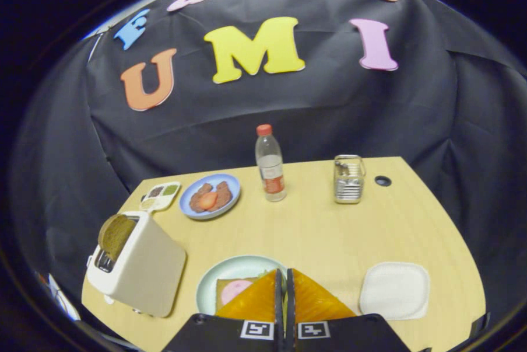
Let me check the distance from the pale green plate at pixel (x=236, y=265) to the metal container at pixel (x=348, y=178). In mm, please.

Close to 342mm.

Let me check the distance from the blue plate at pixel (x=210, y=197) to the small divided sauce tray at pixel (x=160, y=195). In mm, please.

Close to 244mm.

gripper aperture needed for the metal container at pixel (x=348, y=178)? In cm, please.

Just about 7.5cm.

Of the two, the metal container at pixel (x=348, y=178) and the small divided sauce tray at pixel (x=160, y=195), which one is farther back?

The small divided sauce tray is farther.

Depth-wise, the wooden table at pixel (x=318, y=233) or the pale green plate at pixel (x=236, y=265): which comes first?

The pale green plate is closest.

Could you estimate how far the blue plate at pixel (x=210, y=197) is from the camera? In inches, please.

About 20.4in from the camera.

